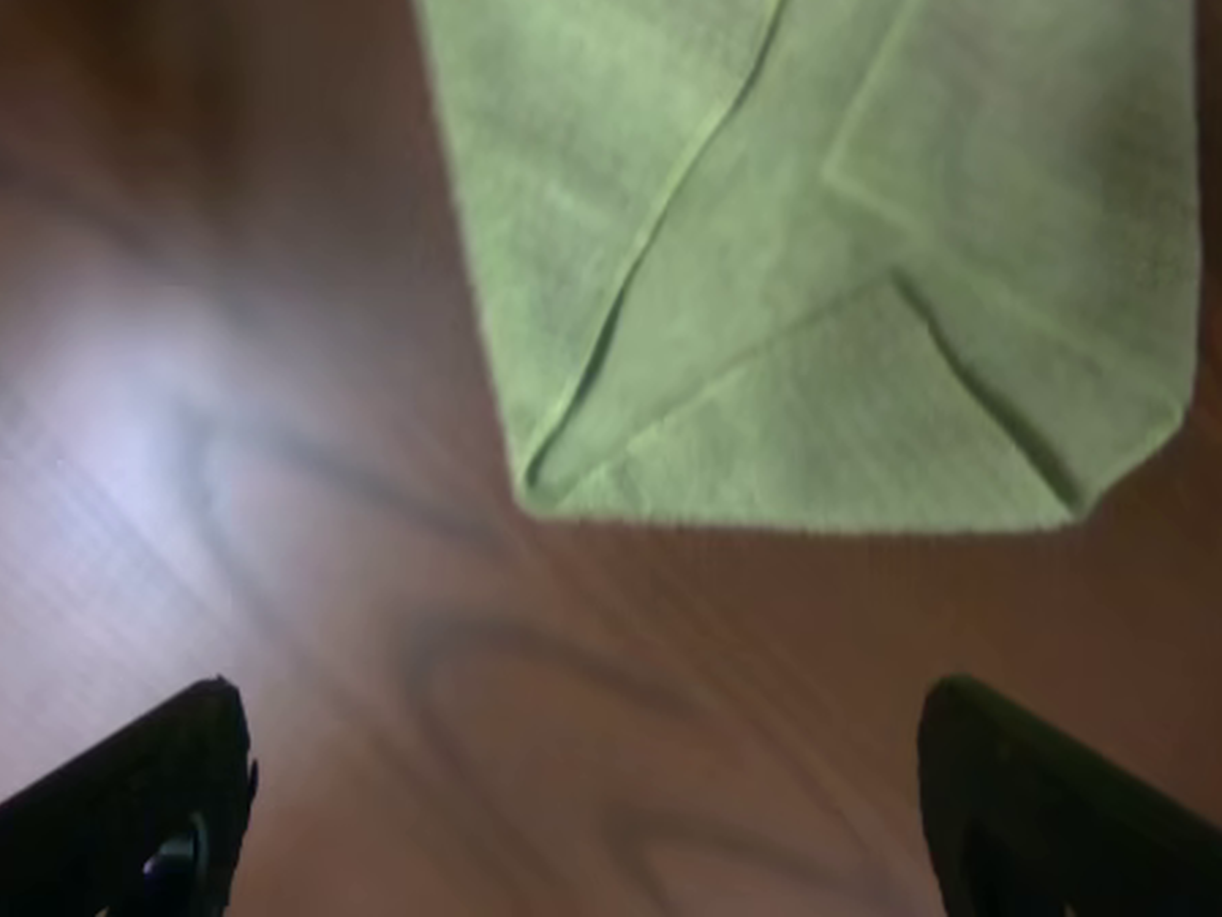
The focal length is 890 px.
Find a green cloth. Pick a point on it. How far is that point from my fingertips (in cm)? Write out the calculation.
Where the fingertips would meet: pixel (569, 747), depth ≈ 9.5 cm
Green cloth: pixel (826, 145), depth ≈ 25.4 cm
Ahead = object depth − fingertip depth = 25.4 − 9.5 = 15.9 cm
Right of the fingertips ≈ 7.3 cm
Down from the fingertips ≈ -11.5 cm
Distance = √(ahead² + right² + down²) = √(15.9² + 7.3² + (-11.5)²) = 20.9 cm
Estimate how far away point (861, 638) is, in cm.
28.7
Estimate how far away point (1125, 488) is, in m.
0.279
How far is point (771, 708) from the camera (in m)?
0.292
